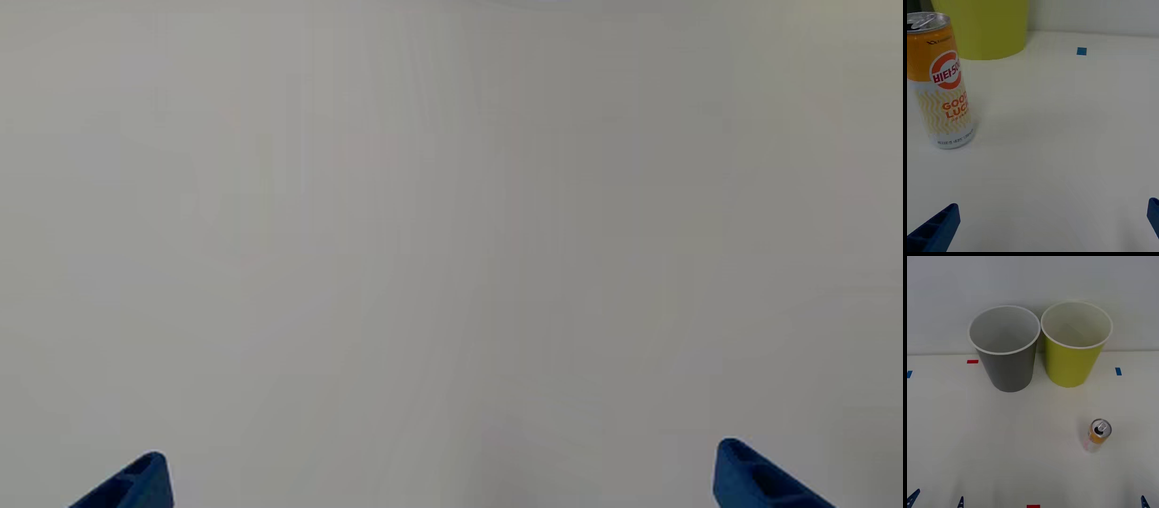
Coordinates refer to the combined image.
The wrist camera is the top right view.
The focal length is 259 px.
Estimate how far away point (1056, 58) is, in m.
0.479
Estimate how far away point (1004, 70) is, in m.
0.436
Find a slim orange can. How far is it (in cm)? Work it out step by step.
Position in the image: (939, 82)
Opposite edges: (918, 13), (949, 149)
Size in the image = √((949 − 918)² + (149 − 13)²) = 139 px
True size ≈ 13.7 cm
Depth = focal length × true size / size in the image = 259 × 13.7 / 139 = 25.5 cm
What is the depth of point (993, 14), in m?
0.419
